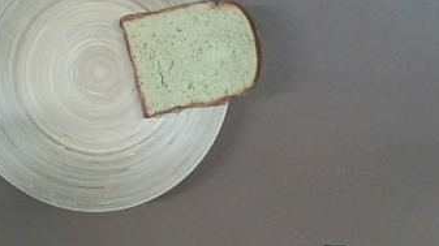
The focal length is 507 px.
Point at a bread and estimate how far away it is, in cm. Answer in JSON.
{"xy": [193, 56], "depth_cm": 53.2}
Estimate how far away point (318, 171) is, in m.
0.595
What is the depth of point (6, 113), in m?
0.565
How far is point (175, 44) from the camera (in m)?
0.535
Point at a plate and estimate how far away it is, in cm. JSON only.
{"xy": [41, 100], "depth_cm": 57.5}
